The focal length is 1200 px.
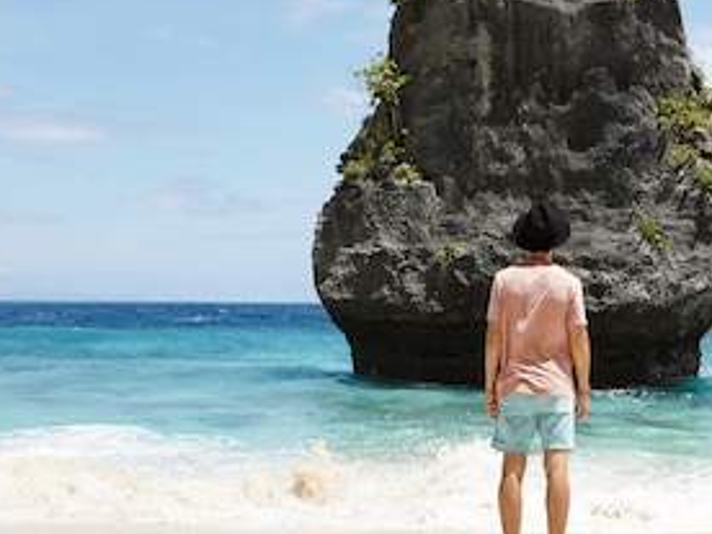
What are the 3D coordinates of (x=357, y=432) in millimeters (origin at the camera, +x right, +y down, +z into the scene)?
(30, 1859, 13706)

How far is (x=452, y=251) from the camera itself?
18.6m

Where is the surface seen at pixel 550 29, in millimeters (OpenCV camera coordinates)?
(3041, -3726, 18568)

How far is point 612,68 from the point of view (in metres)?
18.4

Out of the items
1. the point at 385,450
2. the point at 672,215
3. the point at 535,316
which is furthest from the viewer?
the point at 672,215

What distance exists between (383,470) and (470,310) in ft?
25.1

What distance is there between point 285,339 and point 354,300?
21.9m

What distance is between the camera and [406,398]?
1728 cm

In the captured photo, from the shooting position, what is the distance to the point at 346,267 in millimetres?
19208

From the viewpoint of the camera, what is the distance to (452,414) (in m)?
15.4

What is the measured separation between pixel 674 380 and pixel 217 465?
10.3 meters

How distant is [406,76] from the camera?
19816 millimetres

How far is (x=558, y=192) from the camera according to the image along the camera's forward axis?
18537 mm

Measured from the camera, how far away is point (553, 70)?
735 inches

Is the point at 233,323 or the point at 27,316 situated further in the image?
the point at 27,316

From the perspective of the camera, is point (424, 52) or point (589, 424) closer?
point (589, 424)

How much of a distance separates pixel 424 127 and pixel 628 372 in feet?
16.9

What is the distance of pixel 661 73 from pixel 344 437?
860 cm

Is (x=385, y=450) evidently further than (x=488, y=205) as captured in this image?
No

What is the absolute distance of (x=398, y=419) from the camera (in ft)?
49.1

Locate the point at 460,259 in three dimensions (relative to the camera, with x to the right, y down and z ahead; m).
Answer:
(1.61, -0.12, 18.45)

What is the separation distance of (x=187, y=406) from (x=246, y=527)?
8.56 meters

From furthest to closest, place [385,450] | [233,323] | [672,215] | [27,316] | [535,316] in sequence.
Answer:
[27,316] > [233,323] > [672,215] > [385,450] > [535,316]
